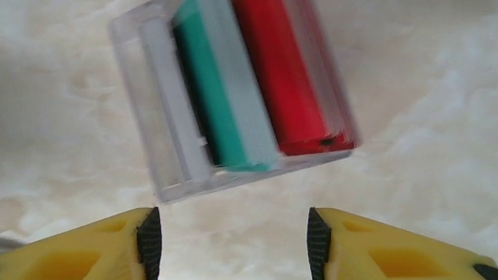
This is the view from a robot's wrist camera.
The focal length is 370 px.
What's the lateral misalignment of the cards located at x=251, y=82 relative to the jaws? Right 0.008 metres.
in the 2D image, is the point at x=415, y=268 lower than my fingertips Yes.
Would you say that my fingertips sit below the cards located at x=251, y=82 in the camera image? Yes.
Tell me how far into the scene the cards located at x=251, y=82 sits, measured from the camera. ~0.169 metres.
